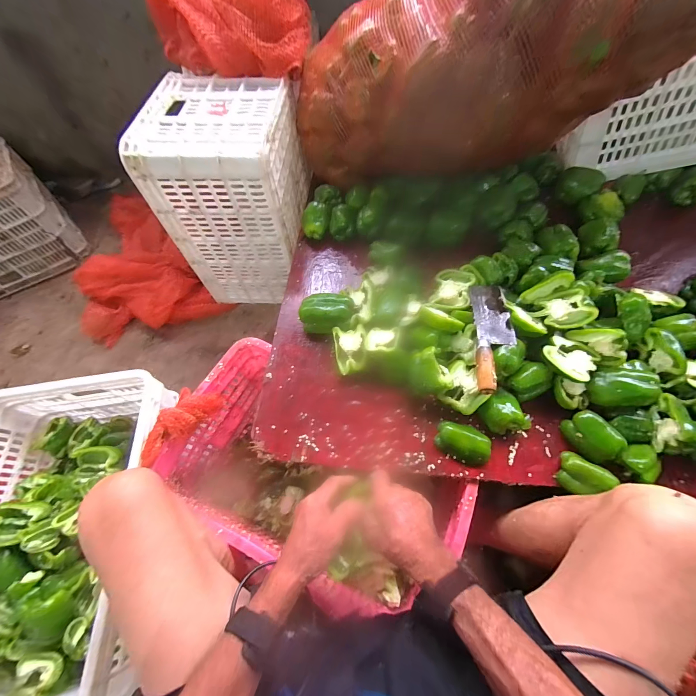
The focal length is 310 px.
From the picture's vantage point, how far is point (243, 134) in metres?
0.617

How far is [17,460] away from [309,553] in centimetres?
71.6

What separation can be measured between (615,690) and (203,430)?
2.231 ft

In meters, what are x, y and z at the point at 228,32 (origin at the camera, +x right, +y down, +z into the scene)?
(-0.255, -0.673, 0.653)

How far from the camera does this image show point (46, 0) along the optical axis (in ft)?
2.966

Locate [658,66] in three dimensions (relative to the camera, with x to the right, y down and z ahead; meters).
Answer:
(0.470, -0.427, 0.465)

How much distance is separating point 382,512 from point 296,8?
1017mm

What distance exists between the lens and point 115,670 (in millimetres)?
448

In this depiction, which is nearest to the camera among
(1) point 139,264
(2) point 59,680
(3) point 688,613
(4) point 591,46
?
(3) point 688,613

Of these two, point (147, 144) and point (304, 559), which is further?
point (147, 144)

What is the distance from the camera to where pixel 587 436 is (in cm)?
49.6

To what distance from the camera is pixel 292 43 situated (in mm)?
678

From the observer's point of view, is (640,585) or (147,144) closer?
(640,585)

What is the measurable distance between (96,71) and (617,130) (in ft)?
5.172

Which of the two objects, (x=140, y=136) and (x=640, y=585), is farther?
(x=140, y=136)

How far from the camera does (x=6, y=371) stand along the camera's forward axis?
36.21 inches

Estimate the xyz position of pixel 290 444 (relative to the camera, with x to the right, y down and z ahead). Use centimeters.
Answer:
(-10.3, 17.1, 54.4)

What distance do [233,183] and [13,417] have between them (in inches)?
26.46

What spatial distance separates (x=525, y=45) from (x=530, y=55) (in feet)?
0.055

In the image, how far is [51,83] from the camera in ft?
3.629

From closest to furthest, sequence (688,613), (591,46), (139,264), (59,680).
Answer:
(688,613) < (591,46) < (59,680) < (139,264)

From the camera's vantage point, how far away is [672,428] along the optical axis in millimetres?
476

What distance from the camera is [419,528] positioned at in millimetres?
378
